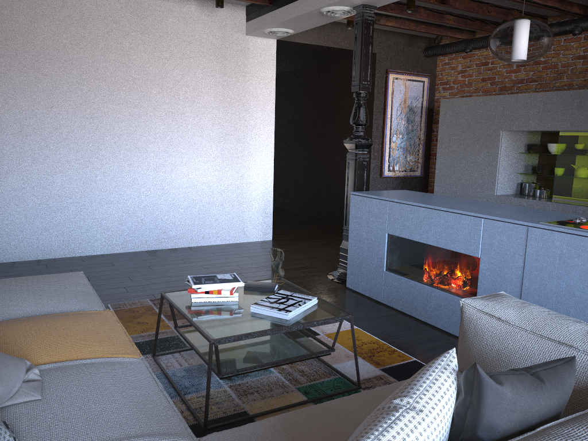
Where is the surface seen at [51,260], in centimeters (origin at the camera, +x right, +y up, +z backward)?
(-241, -37, -506)

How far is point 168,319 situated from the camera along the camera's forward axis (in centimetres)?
352

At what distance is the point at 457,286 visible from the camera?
11.0 feet

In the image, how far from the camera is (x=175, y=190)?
5692 mm

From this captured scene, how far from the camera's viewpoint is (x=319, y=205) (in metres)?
8.20

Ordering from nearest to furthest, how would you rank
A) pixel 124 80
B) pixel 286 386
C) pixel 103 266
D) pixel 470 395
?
pixel 470 395, pixel 286 386, pixel 103 266, pixel 124 80

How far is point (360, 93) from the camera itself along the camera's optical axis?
14.5ft

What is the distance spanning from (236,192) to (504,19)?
3.54 m

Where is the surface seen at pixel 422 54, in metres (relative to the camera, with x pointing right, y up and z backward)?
(1.81, 2.38, -7.17)

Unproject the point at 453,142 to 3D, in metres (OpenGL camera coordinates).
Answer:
(1.95, 0.99, -6.24)

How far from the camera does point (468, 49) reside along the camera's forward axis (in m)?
6.47

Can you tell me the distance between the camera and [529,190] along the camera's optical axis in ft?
18.9

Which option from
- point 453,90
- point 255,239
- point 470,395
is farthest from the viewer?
point 453,90

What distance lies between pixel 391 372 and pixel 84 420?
1.75m

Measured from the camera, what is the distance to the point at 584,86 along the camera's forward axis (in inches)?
217

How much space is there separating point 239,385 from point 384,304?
1.70m

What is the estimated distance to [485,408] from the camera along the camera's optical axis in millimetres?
1134

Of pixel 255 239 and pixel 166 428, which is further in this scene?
pixel 255 239

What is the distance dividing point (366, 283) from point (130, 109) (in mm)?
3068

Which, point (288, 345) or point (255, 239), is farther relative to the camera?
point (255, 239)

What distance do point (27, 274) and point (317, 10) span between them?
352 centimetres

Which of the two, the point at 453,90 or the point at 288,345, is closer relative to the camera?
the point at 288,345

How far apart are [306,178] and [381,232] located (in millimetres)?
4636
